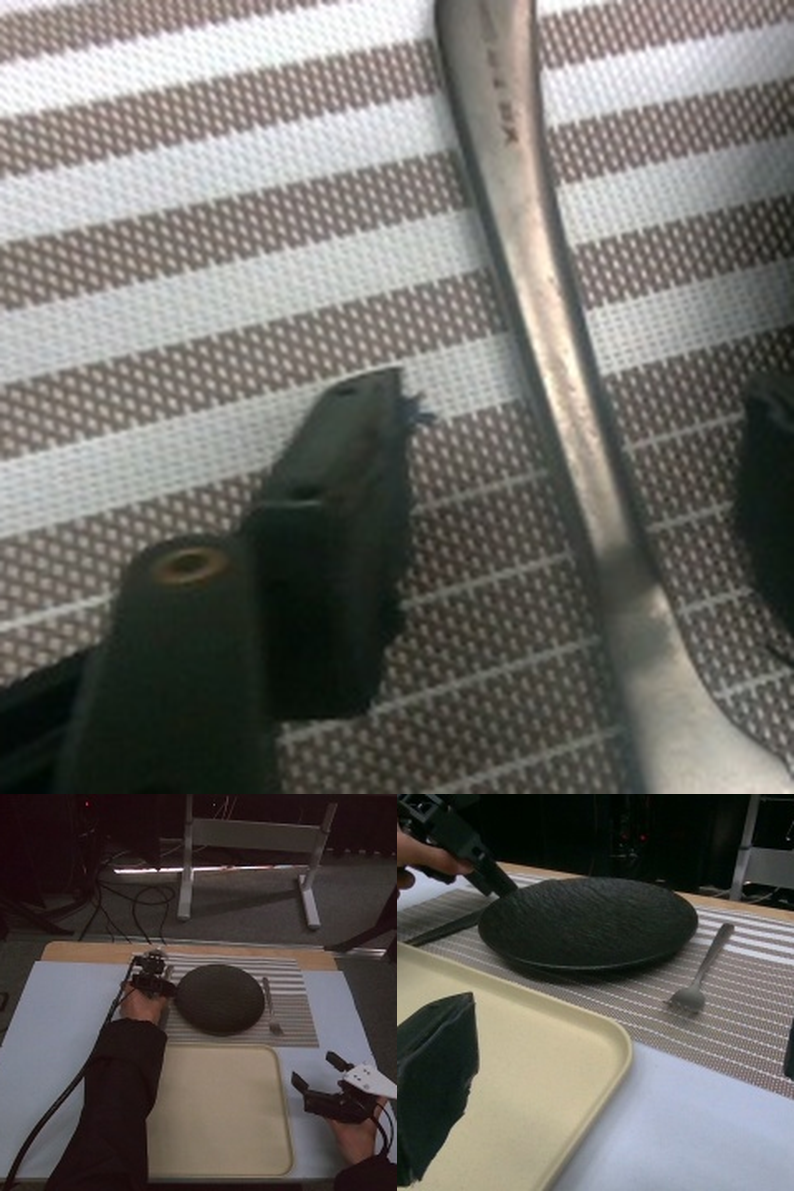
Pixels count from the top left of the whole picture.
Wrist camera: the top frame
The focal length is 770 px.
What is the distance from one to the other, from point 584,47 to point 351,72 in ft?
0.137

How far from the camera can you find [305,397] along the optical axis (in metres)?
0.120

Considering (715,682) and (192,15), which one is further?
(192,15)

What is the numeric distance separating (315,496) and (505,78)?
0.090 metres

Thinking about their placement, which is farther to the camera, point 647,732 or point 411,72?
point 411,72

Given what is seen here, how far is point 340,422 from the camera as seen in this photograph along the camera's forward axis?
0.291ft

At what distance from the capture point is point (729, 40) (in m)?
0.134

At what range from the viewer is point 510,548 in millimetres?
112

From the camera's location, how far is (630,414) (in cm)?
11.6

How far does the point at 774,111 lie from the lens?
0.423 ft

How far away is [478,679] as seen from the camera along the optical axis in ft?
0.351

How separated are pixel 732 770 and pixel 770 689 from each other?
1.3 cm

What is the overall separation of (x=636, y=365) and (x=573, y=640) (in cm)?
4.3

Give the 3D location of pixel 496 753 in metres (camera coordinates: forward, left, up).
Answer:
(0.104, -0.014, -0.049)

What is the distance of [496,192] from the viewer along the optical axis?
126 millimetres

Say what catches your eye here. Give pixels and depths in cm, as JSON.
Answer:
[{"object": "knife", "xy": [559, 357], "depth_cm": 11.7}]

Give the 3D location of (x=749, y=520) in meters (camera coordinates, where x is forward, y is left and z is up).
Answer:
(0.093, -0.045, -0.016)
